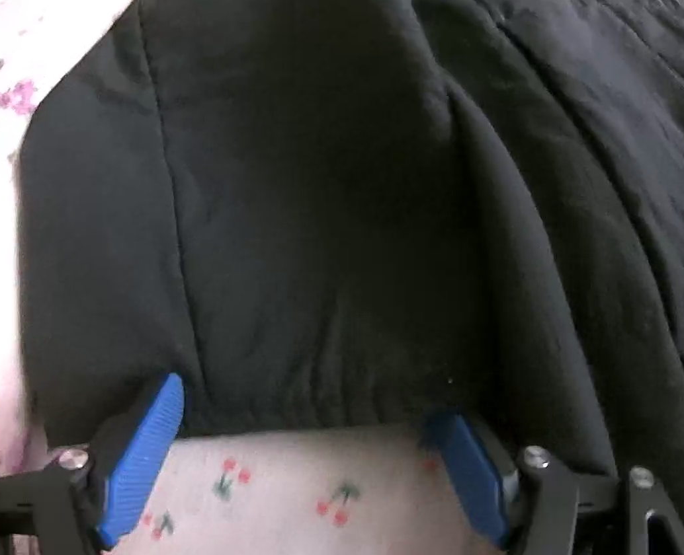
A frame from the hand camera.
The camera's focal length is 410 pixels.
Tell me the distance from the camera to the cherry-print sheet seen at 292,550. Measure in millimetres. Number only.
90
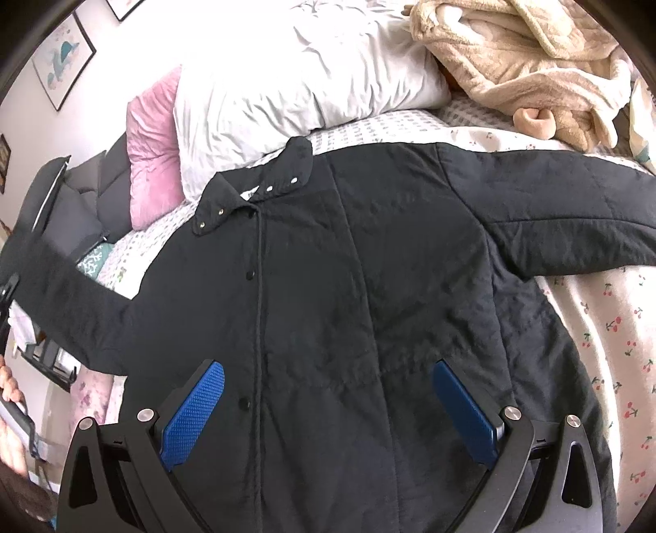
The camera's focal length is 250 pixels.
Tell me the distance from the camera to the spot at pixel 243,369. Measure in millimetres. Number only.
207
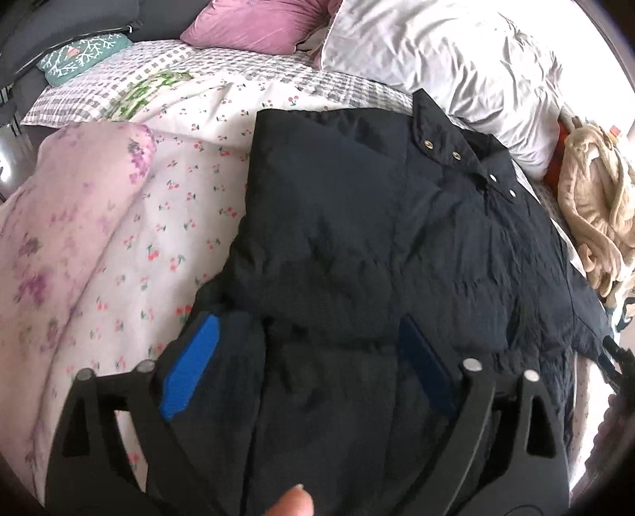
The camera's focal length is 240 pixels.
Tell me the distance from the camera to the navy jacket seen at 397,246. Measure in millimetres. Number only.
224
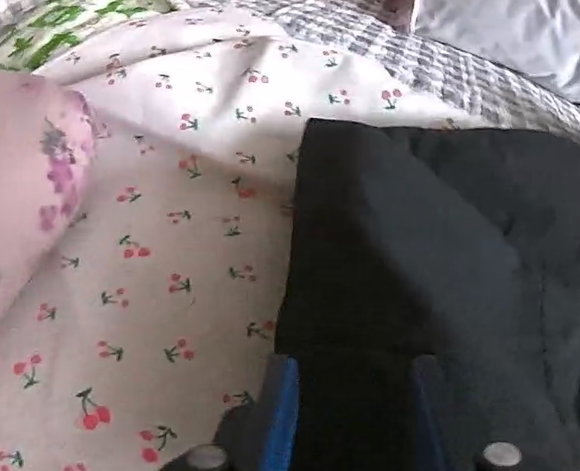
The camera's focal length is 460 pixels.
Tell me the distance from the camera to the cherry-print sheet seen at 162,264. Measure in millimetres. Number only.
216
